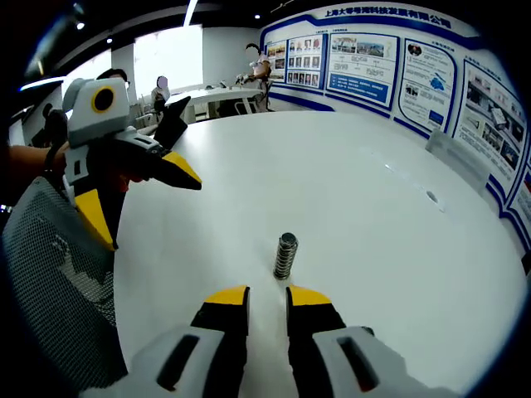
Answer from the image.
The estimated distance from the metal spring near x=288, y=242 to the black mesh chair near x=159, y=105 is 401.6 centimetres.
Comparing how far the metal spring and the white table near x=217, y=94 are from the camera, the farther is the white table.
